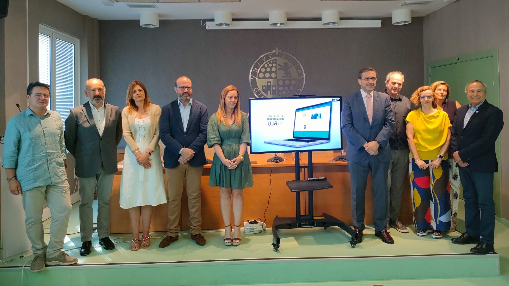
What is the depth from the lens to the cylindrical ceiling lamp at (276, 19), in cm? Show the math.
Edge pixels: (268, 18), (286, 18)
Physical size parallel to the image plane ≈ 28.5 cm
Size in the image = 286 − 268 = 18 px
Focal length ≈ 350 px
Distance = focal length × physical size / size in the image = 350 × 28.5 / 18 = 554.2 cm
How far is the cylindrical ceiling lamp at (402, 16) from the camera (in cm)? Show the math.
Edge pixels: (391, 16), (411, 16)
Physical size parallel to the image plane ≈ 30.5 cm
Size in the image = 411 − 391 = 20 px
Distance = focal length × physical size / size in the image = 350 × 30.5 / 20 = 533.8 cm
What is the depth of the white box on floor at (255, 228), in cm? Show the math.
Edge pixels: (243, 228), (266, 226)
Physical size parallel to the image plane ≈ 22.8 cm
Size in the image = √((266 − 243)² + (228 − 226)²) = 23 px
Distance = focal length × physical size / size in the image = 350 × 22.8 / 23 = 347.0 cm
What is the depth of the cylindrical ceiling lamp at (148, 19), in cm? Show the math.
Edge pixels: (139, 19), (158, 19)
Physical size parallel to the image plane ≈ 29.6 cm
Size in the image = 158 − 139 = 19 px
Distance = focal length × physical size / size in the image = 350 × 29.6 / 19 = 545.3 cm
